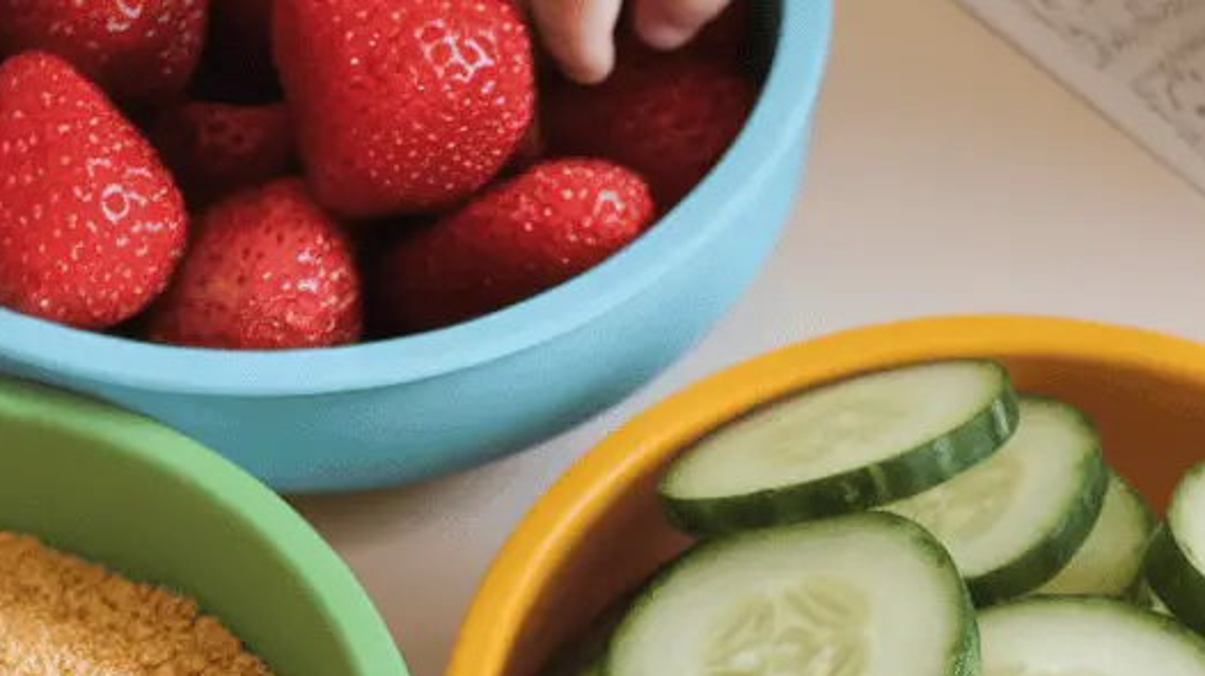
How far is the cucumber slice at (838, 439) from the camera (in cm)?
63.8
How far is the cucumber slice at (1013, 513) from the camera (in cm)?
64.2
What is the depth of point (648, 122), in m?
0.671
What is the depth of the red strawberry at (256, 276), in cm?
64.4
